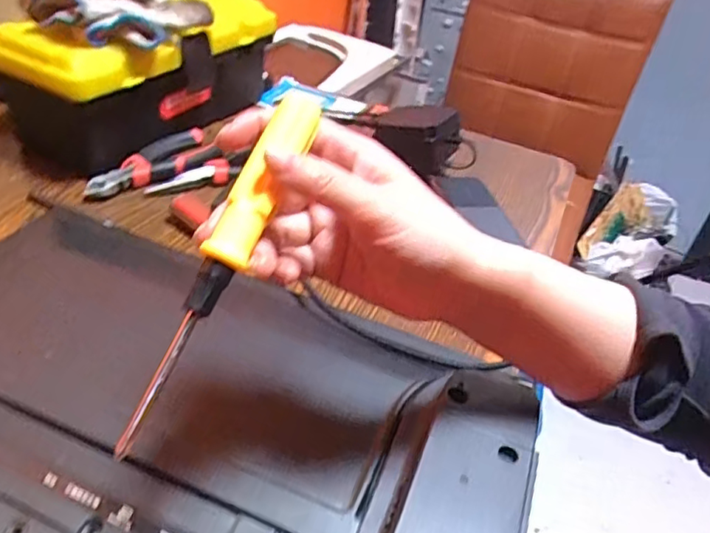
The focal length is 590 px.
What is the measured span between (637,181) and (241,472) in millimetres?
1540

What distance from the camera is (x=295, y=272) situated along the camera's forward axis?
25.0 centimetres

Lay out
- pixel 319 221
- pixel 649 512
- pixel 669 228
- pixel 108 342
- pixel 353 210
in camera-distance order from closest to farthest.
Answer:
1. pixel 353 210
2. pixel 319 221
3. pixel 108 342
4. pixel 649 512
5. pixel 669 228

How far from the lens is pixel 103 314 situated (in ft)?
1.260

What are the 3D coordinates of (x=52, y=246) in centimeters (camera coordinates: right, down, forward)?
(-23.0, -1.5, 44.7)

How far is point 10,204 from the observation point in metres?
0.524

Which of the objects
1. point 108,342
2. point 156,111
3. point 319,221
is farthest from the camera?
point 156,111

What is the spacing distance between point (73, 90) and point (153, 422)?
1.069 ft

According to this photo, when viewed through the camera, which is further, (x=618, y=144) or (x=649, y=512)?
(x=618, y=144)

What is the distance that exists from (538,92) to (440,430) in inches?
41.47

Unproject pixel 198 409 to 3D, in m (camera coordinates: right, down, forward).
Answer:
(-0.089, 0.081, 0.335)

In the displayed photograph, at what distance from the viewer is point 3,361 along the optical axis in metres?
0.344

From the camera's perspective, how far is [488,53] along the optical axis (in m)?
1.255

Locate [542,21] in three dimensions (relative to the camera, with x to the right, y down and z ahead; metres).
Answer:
(0.355, -0.464, 1.113)

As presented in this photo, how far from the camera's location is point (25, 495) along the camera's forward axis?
0.275 m

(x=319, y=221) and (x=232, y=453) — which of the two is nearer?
(x=319, y=221)

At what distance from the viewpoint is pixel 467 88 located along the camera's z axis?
127.5 cm

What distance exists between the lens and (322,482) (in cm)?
31.5

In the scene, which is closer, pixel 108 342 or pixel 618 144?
pixel 108 342

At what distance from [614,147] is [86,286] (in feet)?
4.428

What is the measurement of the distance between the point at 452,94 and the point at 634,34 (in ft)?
1.279

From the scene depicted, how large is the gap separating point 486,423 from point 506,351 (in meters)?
0.043

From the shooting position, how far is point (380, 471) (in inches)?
12.54
